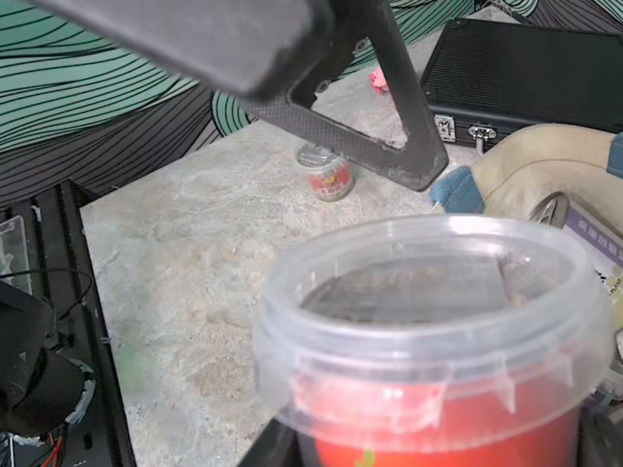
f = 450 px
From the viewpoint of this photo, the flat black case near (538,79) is 0.523 m away.
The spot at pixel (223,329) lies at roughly 0.547 m from the camera.
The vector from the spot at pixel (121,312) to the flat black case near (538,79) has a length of 0.556 m.
